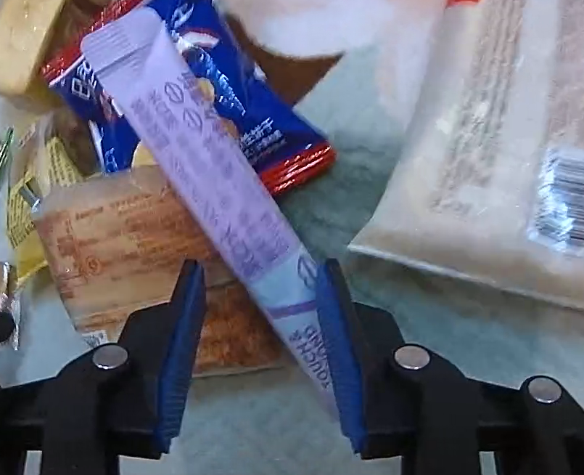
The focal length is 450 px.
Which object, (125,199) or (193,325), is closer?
(193,325)

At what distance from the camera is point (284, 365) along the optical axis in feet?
0.515

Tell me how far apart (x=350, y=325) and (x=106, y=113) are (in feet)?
0.426

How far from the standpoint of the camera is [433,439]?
0.061 m

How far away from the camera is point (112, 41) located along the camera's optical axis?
4.03 inches

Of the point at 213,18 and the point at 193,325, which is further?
the point at 213,18

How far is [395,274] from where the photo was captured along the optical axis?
0.152 meters

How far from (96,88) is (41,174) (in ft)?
0.145

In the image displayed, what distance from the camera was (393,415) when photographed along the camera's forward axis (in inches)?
2.74

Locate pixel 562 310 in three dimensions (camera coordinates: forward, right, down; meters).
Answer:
(0.135, 0.094, 0.029)

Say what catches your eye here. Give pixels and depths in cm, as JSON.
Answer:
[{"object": "lilac stick pack", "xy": [207, 157], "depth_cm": 11.5}]

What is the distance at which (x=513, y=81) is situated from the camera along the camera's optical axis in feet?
0.431

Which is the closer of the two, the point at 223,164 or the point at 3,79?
the point at 223,164

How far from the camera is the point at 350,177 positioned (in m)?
0.162

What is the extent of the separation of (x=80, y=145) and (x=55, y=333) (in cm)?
8.6

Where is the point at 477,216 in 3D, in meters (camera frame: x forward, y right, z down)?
(0.126, 0.056, -0.005)

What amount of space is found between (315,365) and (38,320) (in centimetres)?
13.5

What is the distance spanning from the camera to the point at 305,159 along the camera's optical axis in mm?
151
